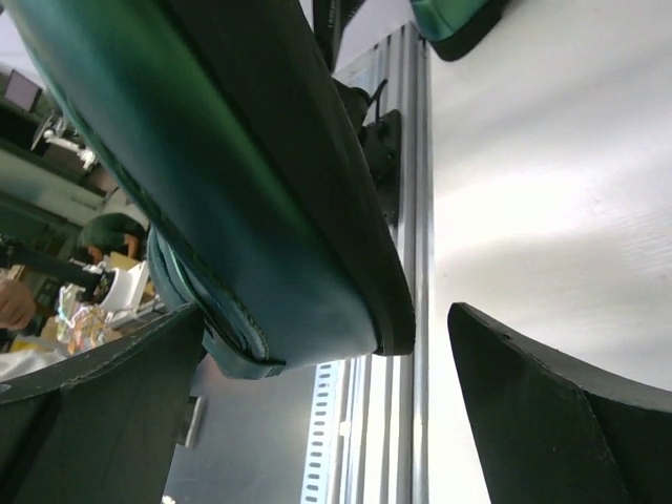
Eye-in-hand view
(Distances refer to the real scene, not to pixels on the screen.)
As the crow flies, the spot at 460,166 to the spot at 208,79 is 444 millimetres.
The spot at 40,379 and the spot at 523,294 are 368 millimetres apart.
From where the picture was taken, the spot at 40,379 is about 80 millimetres away.
